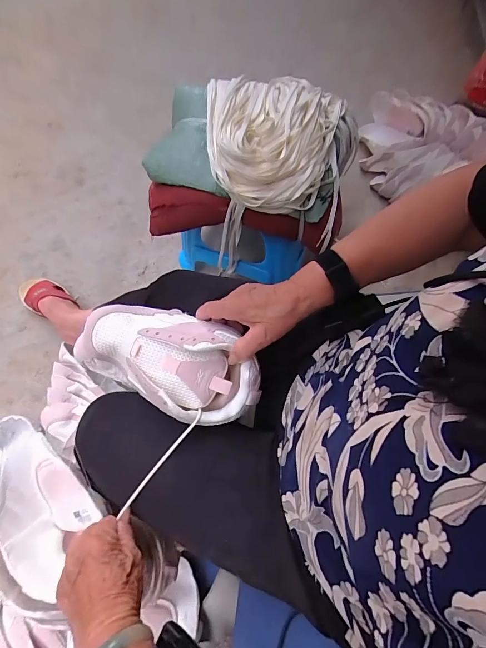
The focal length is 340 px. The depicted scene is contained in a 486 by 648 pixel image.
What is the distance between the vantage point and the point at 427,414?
0.224 meters

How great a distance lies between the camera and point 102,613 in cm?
28.4

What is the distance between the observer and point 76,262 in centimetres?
92.1

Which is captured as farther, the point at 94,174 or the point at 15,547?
the point at 94,174

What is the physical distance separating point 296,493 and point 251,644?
304 millimetres

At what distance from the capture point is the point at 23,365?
0.797m

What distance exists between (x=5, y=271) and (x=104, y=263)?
31.8 centimetres

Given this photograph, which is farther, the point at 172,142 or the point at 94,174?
the point at 94,174

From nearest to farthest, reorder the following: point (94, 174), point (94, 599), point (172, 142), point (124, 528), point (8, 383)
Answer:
point (94, 599) < point (124, 528) < point (172, 142) < point (8, 383) < point (94, 174)

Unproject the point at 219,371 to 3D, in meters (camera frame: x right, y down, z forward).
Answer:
(-0.027, 0.054, 0.390)

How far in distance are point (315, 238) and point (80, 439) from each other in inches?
20.48

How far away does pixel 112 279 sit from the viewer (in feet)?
2.925

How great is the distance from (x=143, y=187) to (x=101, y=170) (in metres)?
0.126

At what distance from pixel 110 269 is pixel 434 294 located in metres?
0.795

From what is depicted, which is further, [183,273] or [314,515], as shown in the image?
[183,273]

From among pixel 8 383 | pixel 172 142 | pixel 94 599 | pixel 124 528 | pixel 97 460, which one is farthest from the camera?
pixel 8 383

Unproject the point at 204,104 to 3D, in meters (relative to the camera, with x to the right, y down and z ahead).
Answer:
(-0.075, -0.430, 0.675)

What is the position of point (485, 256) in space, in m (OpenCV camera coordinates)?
(0.184, -0.051, 0.262)

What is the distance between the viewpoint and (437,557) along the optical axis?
0.554ft

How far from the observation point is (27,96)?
108.0cm

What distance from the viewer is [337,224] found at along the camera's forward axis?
2.188 ft

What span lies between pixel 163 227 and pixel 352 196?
2.258ft

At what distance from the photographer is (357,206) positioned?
1.110m
